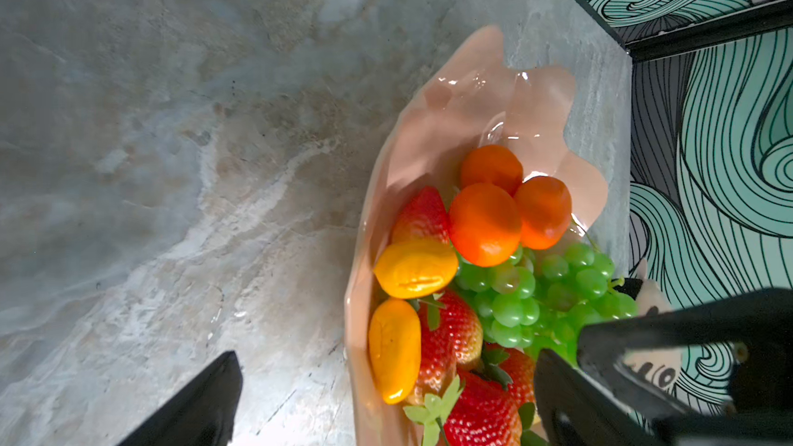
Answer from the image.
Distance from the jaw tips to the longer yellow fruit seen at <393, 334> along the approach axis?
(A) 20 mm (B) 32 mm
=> (B)
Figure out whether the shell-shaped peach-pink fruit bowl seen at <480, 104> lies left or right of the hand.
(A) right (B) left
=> (A)
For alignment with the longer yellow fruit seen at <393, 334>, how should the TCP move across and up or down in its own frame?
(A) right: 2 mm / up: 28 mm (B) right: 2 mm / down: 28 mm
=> (B)
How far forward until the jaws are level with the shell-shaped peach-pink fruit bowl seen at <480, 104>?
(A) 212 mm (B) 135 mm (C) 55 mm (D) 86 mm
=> (B)
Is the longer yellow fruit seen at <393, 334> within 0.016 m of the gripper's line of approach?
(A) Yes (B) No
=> (B)
